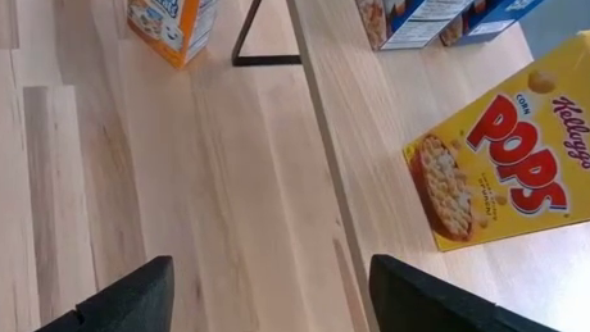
(1) Are my fingertips within 20 cm of the box near <525, 167>? Yes or no?
Solution: yes
